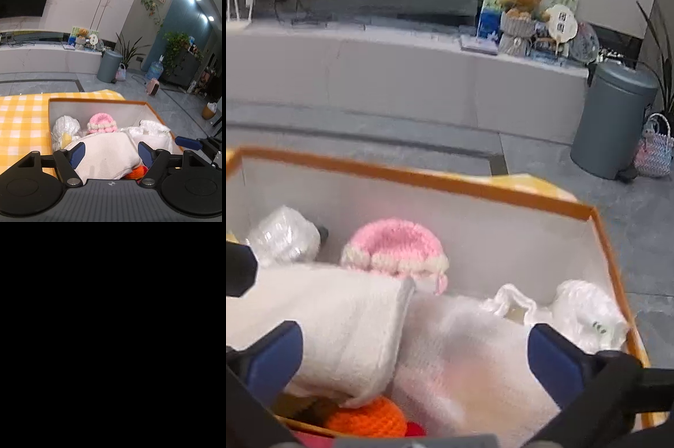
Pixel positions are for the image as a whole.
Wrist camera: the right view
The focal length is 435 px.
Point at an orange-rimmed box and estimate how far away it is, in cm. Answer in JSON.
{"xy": [417, 178], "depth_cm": 32.4}
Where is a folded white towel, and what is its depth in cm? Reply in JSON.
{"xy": [320, 328], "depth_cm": 20.4}
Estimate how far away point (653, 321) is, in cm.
95.6
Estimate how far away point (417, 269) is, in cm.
32.7
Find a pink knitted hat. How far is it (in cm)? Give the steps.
Pixel: (394, 253)
Edges: (352, 236), (449, 265)
Apparent span = √((449 − 352)² + (265 − 236)²) = 101 px
True span ≈ 7.8 cm
Distance = focal length × true span ÷ apparent span = 435 × 7.8 ÷ 101 = 33.6 cm
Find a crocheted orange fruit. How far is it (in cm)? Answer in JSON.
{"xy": [366, 415], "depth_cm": 19.5}
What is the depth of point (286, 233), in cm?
32.1
